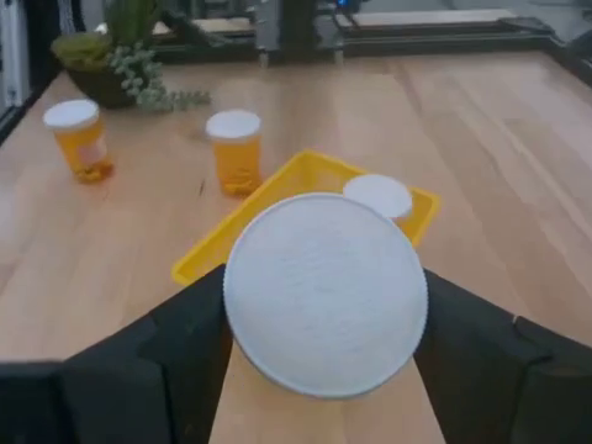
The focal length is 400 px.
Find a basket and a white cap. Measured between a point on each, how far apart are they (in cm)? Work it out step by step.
Basket: at (312, 173), depth ≈ 31.3 cm
White cap: at (375, 190), depth ≈ 27.5 cm
Difference across the image ≈ 4.4 cm
Depth difference = 31.3 - 27.5 = 3.8 cm
Distance = √(difference across the image² + depth difference²) = √(4.4² + 3.8²) = 5.8 cm
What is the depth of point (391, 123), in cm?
45.4
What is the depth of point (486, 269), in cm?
30.4
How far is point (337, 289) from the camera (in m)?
0.094
